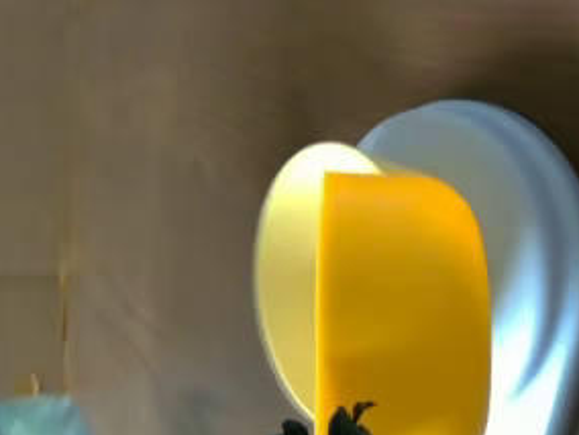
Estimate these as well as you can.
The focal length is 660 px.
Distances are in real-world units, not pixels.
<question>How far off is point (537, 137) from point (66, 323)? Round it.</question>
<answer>Approximately 93 centimetres</answer>
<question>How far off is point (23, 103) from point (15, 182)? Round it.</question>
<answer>Approximately 11 centimetres</answer>
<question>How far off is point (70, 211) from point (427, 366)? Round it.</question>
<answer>Approximately 97 centimetres</answer>
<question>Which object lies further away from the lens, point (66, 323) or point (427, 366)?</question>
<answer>Point (66, 323)</answer>
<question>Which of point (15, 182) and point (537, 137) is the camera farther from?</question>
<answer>Point (15, 182)</answer>
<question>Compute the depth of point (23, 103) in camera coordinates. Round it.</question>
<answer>Approximately 95 centimetres</answer>
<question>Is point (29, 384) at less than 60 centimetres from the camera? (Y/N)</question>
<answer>N</answer>
